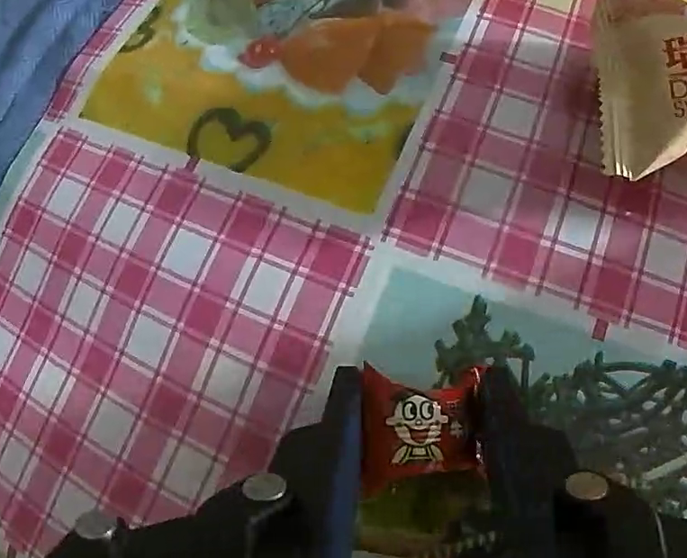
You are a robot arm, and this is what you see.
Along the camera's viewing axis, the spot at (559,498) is 7.4 cm out.
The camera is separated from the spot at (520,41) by 15.4 cm.
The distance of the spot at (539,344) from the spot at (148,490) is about 10.8 cm.
